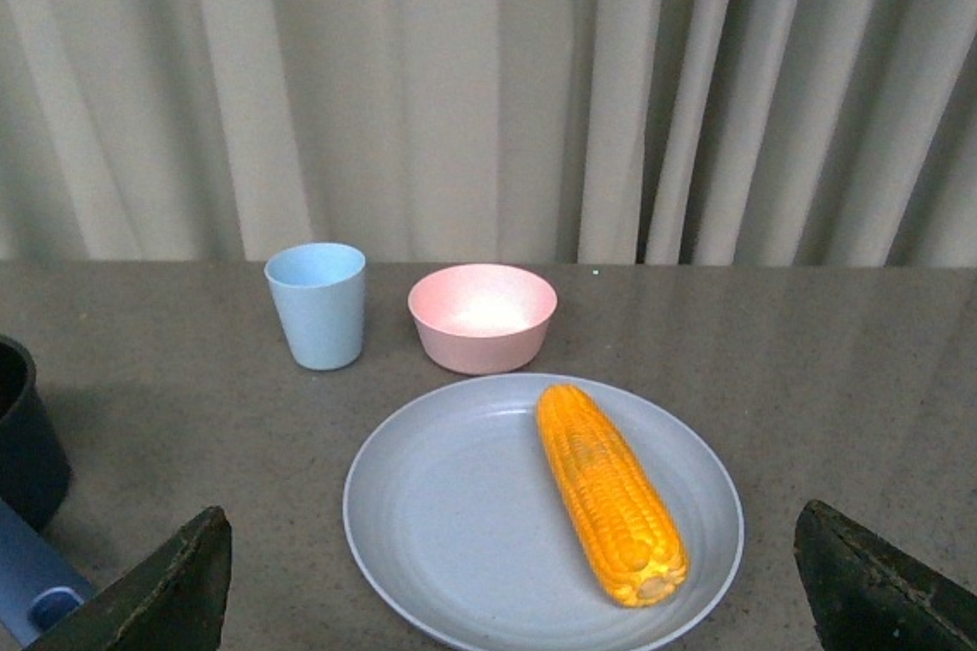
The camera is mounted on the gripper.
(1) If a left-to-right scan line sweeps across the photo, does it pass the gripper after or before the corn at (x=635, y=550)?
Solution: Before.
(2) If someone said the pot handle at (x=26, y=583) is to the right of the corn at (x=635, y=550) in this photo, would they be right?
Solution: No.
